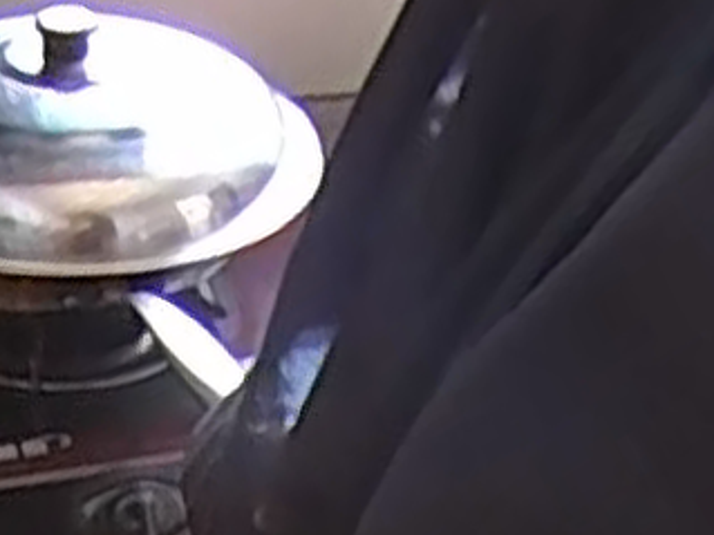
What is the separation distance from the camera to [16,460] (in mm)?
1075

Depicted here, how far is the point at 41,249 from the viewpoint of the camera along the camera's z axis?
3.546ft

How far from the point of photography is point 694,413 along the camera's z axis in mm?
208

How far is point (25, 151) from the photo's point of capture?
1.106 metres

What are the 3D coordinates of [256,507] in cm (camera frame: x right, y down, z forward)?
(-2.1, 4.9, 32.6)

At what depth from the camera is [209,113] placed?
1178 millimetres

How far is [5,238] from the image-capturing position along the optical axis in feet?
3.576

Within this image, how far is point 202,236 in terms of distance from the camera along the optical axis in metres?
1.102

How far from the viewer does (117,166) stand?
42.98 inches

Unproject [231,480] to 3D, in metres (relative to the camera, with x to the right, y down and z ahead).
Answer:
(-0.027, 0.045, 0.335)

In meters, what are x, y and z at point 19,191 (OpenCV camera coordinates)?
(-0.234, -0.054, 1.087)

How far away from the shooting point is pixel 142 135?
43.97 inches
